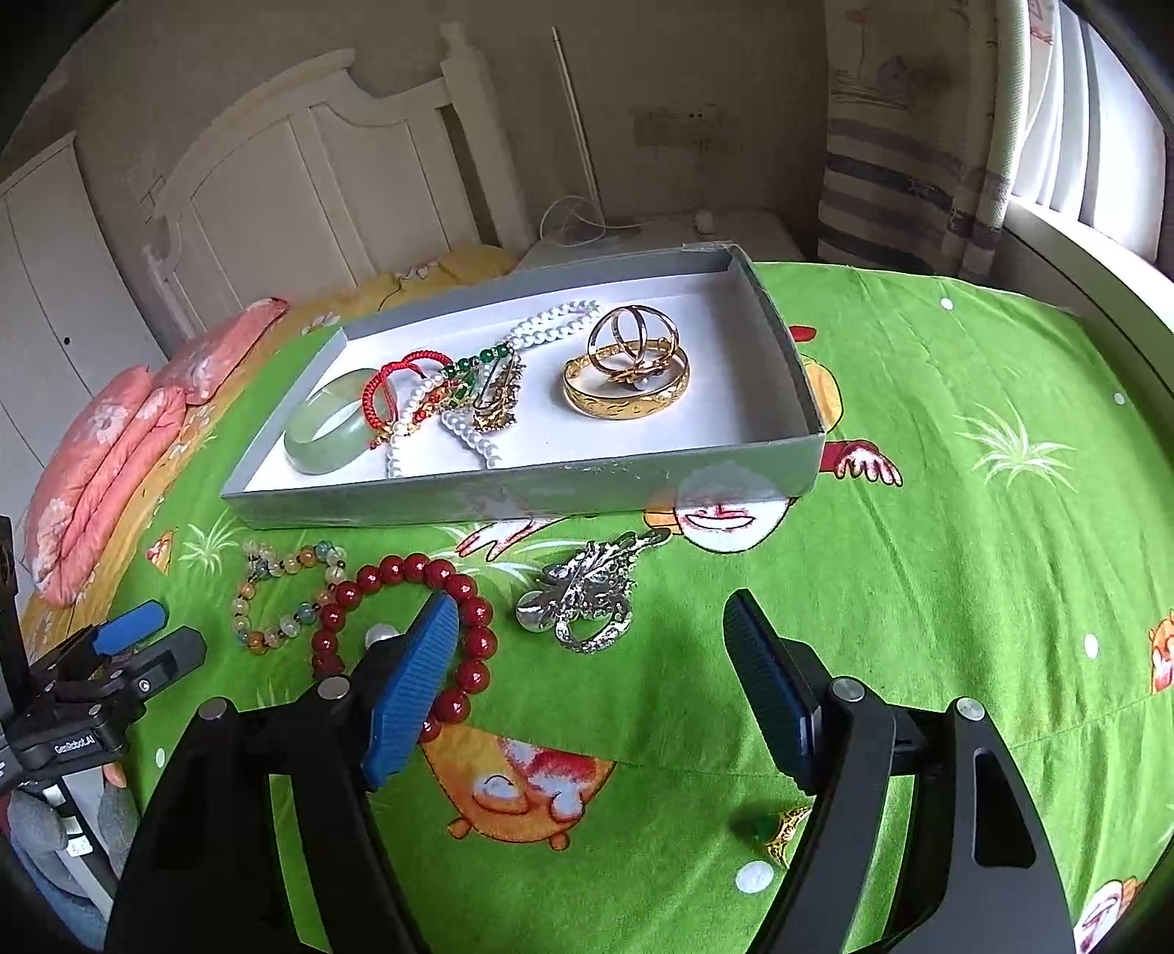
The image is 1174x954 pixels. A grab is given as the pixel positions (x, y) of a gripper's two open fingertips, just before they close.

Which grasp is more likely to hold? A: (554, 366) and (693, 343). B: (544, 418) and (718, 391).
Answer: A

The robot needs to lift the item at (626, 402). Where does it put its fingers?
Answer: [[551, 381], [695, 350]]

